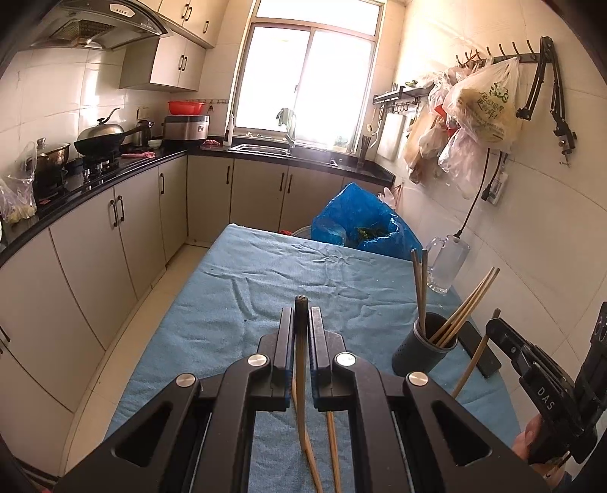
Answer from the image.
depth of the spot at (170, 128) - 126 cm
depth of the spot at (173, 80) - 116 cm
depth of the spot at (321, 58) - 151 cm
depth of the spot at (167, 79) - 109 cm
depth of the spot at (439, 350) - 27 cm
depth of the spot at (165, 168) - 116 cm
